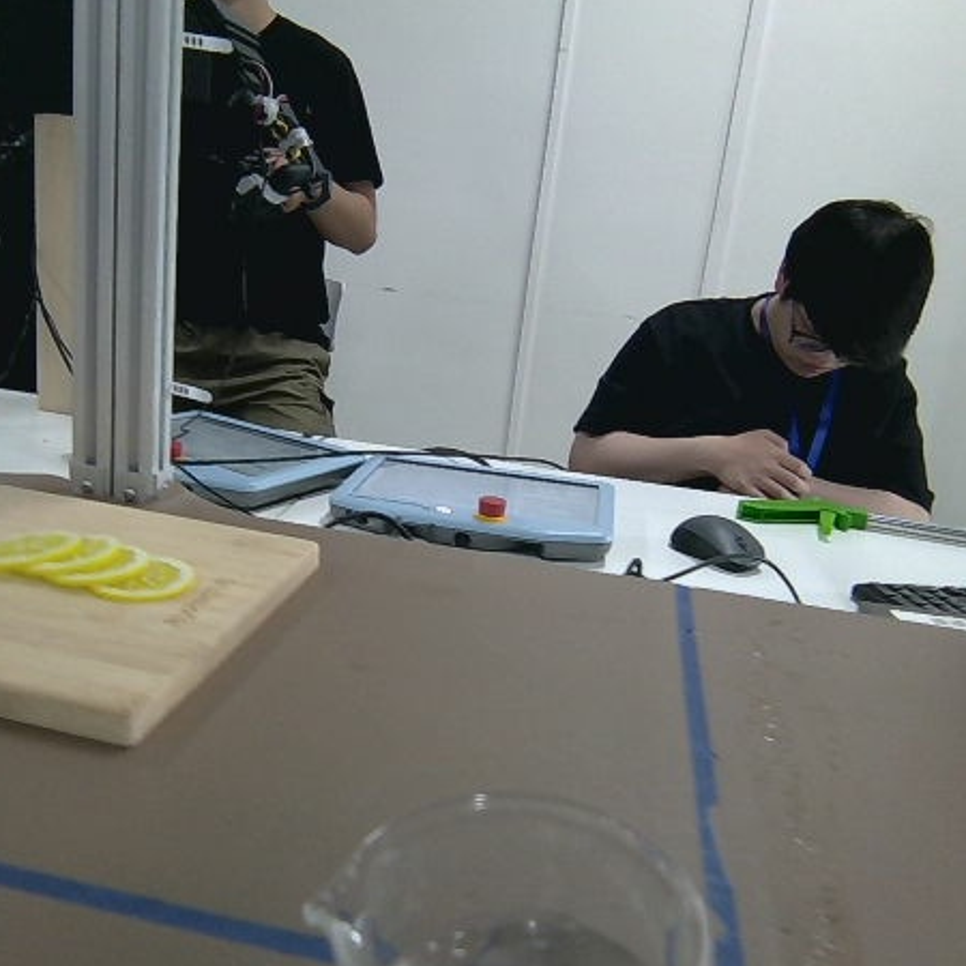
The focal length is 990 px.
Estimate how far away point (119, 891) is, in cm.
33.3
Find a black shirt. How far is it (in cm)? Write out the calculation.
Position in the image: (694, 372)
Endpoints: (619, 354), (915, 418)
Size in pixels = √((915 − 619)² + (418 − 354)²) = 303 px
Real size ≈ 45.7 cm
Depth = focal length × real size / size in pixels = 990 × 45.7 / 303 = 149.3 cm
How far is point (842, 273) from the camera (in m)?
1.358
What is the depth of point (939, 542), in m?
1.196
